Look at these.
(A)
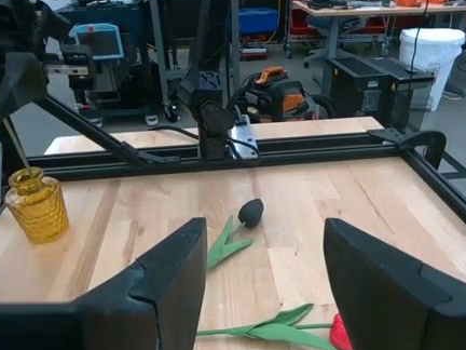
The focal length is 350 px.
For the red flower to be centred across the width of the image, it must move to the left.
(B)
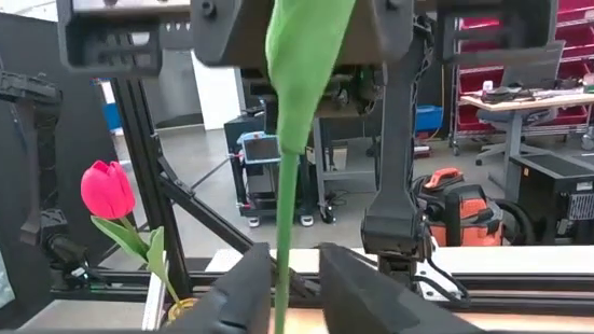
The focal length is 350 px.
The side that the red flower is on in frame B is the left.
